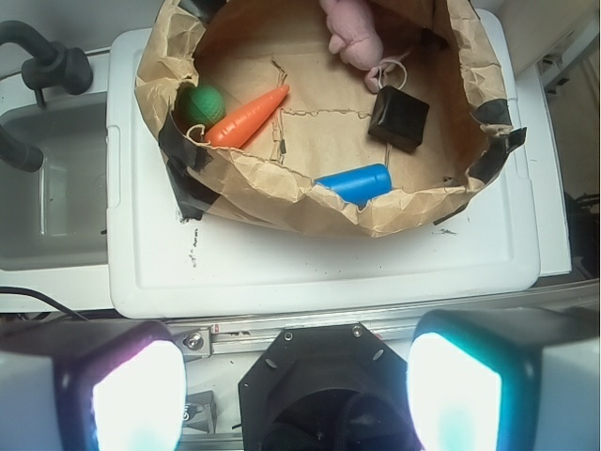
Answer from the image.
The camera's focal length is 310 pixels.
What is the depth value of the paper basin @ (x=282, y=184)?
Close to 0.176 meters.
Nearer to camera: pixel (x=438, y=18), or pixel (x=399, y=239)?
It's pixel (x=438, y=18).
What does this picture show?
An open brown paper bag holding a few small colourful objects sits on a white plastic lid beside a grey sink, with a gripper at the bottom of the view.
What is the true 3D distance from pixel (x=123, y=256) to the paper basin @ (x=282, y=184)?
approx 0.206 meters
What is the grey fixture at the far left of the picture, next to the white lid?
A sink with a faucet
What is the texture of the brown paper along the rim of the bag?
It is crumpled and creased, with an uneven edge.
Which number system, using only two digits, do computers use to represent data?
Binary
